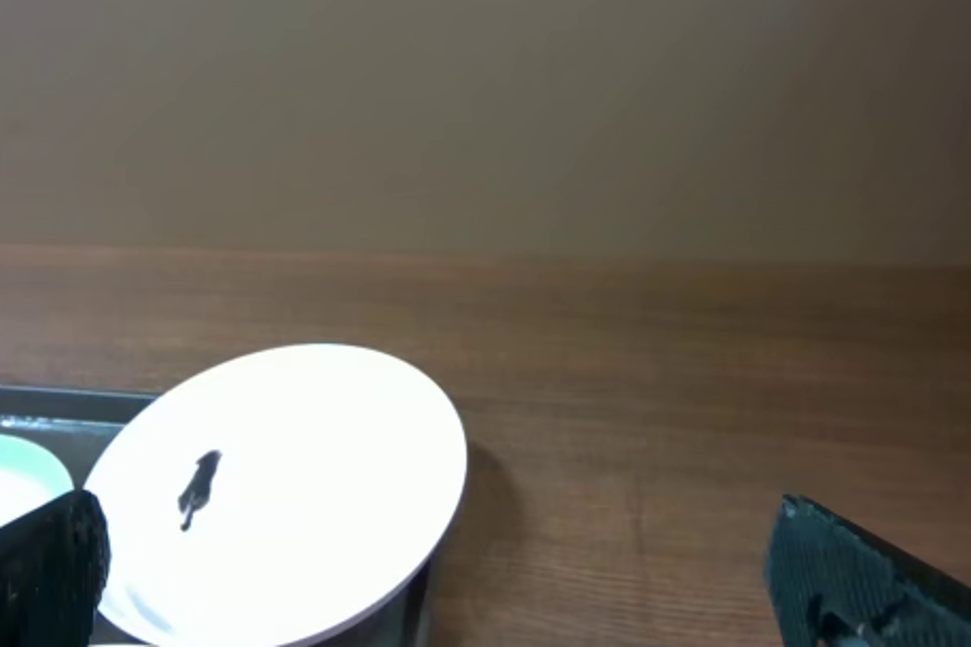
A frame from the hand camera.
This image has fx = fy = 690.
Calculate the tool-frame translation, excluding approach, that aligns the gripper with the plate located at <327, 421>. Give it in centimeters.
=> Left by 6.3 cm and down by 16.3 cm
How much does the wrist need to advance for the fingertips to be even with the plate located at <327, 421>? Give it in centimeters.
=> 24.3 cm
